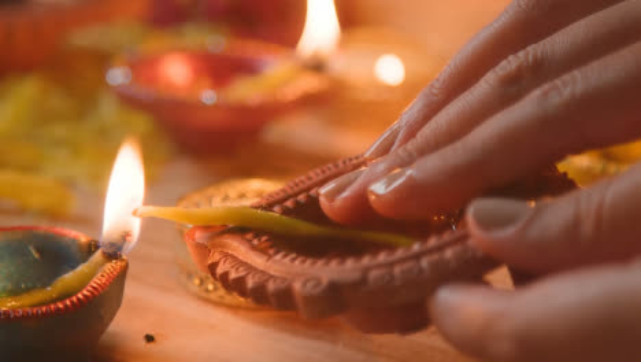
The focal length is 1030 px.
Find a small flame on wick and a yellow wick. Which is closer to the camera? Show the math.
Small flame on wick: pixel (123, 199), depth ≈ 22.0 cm
Yellow wick: pixel (266, 222), depth ≈ 19.8 cm
Compare the depths: 19.8 < 22.0
Answer: yellow wick
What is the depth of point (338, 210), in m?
0.202
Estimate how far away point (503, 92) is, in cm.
21.1
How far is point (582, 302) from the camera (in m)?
0.166
